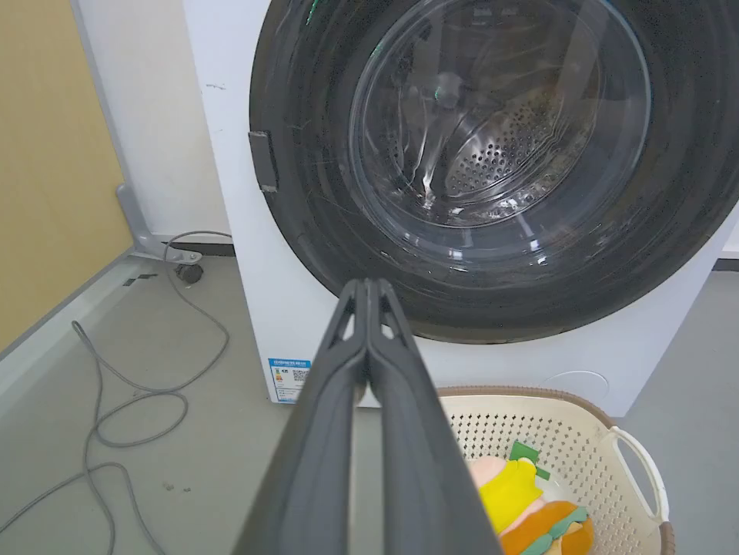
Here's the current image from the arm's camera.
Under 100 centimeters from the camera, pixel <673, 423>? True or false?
true
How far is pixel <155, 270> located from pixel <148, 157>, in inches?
12.5 inches
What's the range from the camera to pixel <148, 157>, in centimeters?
100.8 centimeters
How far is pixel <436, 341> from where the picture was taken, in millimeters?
550 millimeters
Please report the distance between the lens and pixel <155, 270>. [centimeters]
110.3 centimeters
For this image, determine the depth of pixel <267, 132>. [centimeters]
36.6 centimeters
